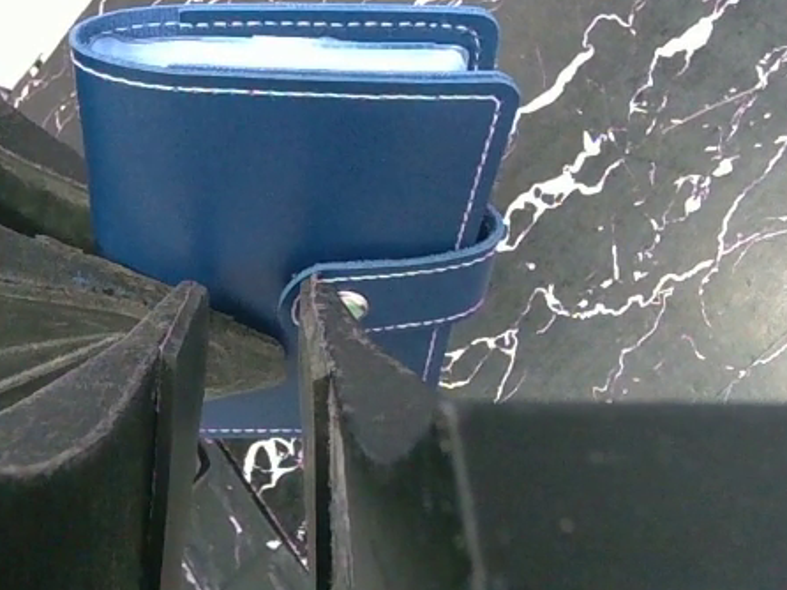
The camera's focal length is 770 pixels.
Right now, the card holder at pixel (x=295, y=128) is 3.8 centimetres from the gripper tips.
